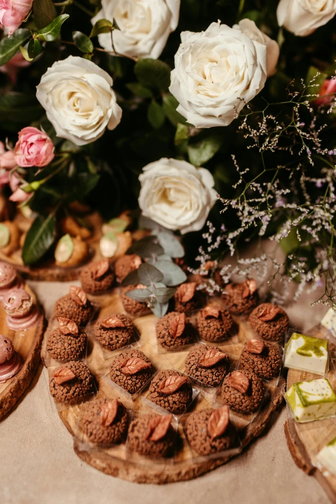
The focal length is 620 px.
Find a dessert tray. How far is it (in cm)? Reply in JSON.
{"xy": [143, 404], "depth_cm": 44.4}
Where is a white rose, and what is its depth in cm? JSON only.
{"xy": [217, 74], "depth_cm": 42.6}
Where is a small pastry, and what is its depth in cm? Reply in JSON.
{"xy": [210, 430], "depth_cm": 41.2}
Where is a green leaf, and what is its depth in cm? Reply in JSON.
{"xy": [38, 239], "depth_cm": 53.8}
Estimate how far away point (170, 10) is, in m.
0.451
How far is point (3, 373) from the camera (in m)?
0.454
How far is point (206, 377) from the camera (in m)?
0.445
